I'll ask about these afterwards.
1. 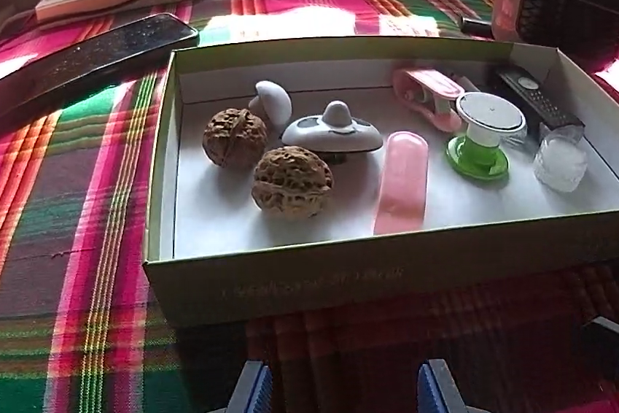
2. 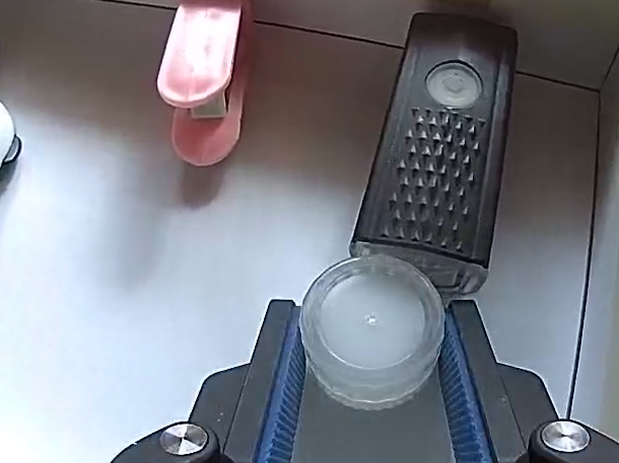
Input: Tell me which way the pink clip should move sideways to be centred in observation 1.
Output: left
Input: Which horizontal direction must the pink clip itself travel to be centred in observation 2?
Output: right
